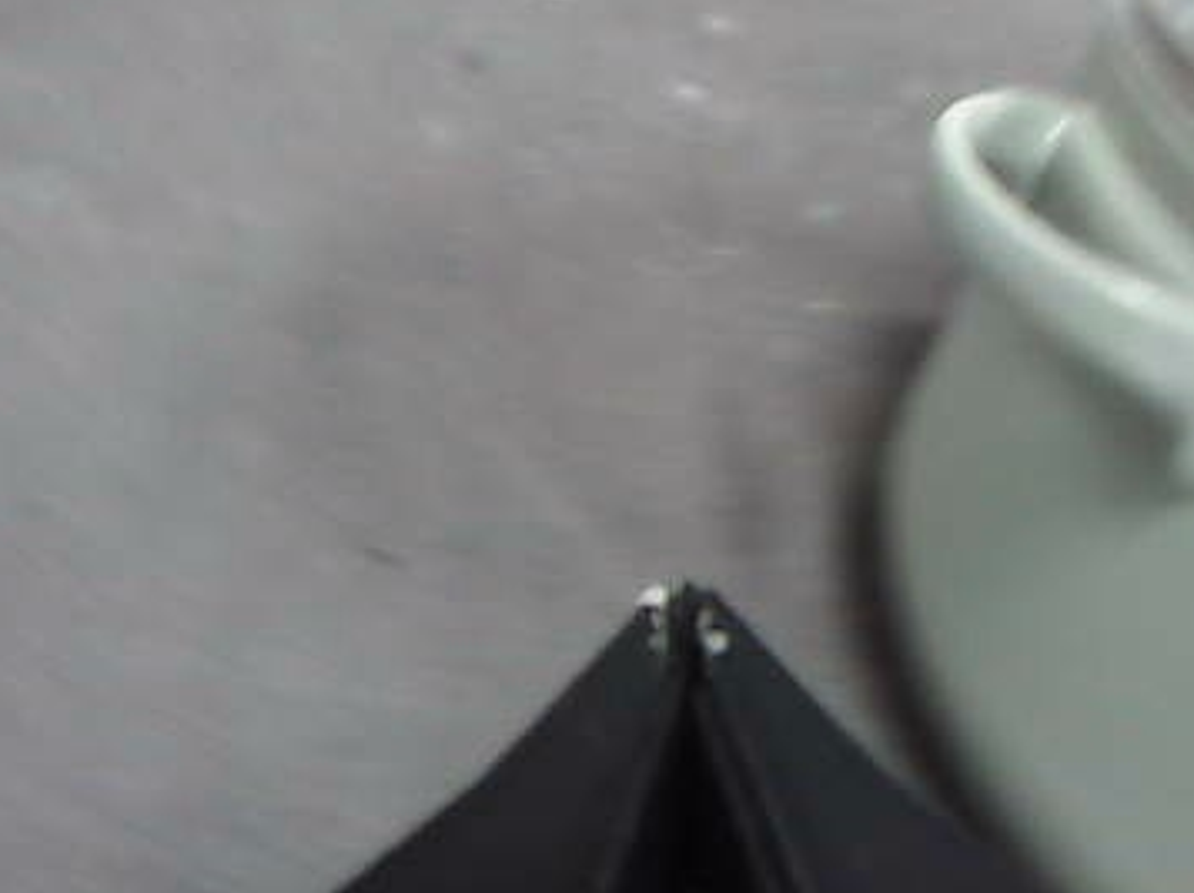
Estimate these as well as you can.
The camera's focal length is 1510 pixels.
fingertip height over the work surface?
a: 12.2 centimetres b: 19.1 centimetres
a: 12.2 centimetres
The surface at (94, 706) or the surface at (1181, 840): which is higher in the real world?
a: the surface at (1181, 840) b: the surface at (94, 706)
a: the surface at (1181, 840)
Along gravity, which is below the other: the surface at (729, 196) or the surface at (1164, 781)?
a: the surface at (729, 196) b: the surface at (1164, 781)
a: the surface at (729, 196)
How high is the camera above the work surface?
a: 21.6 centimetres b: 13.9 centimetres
a: 21.6 centimetres
